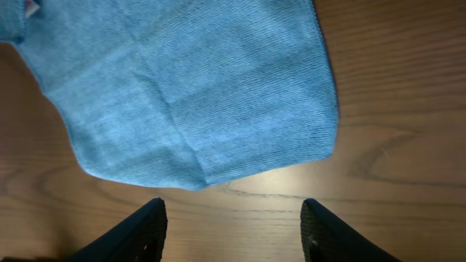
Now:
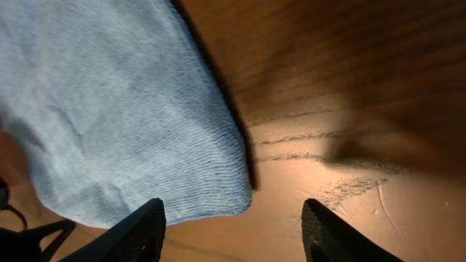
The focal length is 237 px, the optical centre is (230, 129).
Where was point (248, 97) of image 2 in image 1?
[351, 87]
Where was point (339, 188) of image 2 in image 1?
[390, 141]
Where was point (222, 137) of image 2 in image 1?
[331, 109]
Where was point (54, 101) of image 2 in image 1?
[147, 71]
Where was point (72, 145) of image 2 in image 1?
[153, 111]
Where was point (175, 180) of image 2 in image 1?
[267, 140]
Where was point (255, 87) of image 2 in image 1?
[358, 82]
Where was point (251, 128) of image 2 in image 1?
[346, 106]
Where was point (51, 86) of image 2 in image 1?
[152, 57]
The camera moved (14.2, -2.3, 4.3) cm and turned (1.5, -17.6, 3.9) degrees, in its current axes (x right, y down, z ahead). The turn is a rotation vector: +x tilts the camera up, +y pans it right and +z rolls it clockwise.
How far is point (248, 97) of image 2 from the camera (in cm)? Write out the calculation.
In image 1: (351, 87)
Lens distortion: small
Corrected for the turn = (351, 87) rotated by (-1.5, 17.6, -3.9) degrees = (459, 71)
Parallax in x = 459 - 248 = 211 px
Pixels from centre = 459 - 230 = 229 px
Depth = (focal length * move right - pixels from centre * move ahead) / parallax = (237 * 14.2 - 229 * 4.3) / 211 = (3365.4 - 984.7) / 211 = 2380.7 / 211 = 11.3 cm
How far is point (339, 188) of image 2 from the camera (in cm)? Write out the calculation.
In image 1: (390, 141)
Lens distortion: small
Corrected for the turn = (390, 141) rotated by (-1.5, 17.6, -3.9) degrees = (531, 135)
Parallax in x = 531 - 339 = 192 px
Pixels from centre = 531 - 230 = 301 px
Depth = (focal length * move right - pixels from centre * move ahead) / parallax = (237 * 14.2 - 301 * 4.3) / 192 = (3365.4 - 1294.3) / 192 = 2071.1 / 192 = 10.8 cm
